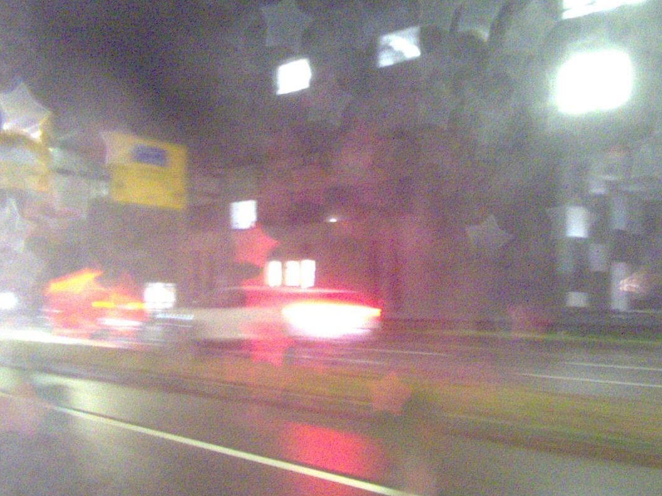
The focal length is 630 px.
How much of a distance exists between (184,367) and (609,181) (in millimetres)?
30192

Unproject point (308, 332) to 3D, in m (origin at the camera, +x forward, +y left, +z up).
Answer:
(11.24, 0.41, -1.49)

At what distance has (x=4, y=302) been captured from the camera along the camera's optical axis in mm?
58722

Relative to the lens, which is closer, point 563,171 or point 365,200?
point 563,171

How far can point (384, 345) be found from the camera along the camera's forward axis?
11056mm

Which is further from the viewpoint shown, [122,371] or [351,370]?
[351,370]

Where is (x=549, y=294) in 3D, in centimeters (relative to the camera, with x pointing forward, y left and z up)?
(2783, -961, -201)

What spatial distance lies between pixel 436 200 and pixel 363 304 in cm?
2131

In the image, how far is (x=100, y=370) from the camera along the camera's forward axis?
1005cm

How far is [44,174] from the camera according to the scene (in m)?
23.7

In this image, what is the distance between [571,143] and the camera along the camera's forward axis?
27.7m

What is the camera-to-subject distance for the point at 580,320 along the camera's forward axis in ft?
88.7

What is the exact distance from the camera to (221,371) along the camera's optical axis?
9.21 m

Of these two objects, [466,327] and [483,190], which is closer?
[466,327]

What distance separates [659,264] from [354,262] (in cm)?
2145

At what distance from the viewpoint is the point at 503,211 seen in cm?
2938

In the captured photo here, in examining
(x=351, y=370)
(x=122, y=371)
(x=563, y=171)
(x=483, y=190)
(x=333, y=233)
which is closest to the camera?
(x=122, y=371)

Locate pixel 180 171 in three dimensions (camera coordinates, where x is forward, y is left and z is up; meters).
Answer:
(28.92, 6.97, 3.45)

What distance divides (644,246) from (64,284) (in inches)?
1760

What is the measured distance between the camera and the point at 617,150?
26.6 meters

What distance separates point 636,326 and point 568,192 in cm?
649

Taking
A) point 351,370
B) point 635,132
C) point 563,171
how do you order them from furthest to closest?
point 563,171, point 635,132, point 351,370

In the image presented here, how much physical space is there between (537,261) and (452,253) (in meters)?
4.15
